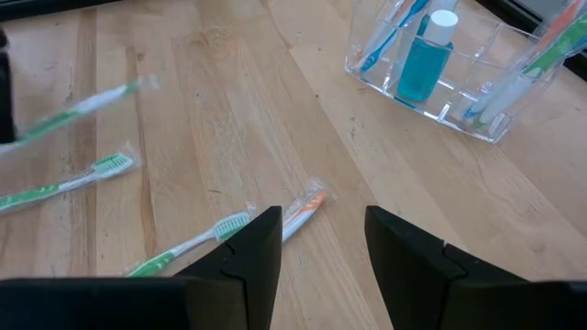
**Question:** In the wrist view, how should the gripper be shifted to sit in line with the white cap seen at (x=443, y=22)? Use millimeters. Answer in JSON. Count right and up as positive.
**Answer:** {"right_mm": 113, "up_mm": 82}

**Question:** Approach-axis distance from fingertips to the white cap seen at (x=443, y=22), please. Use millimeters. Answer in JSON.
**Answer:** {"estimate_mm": 176}

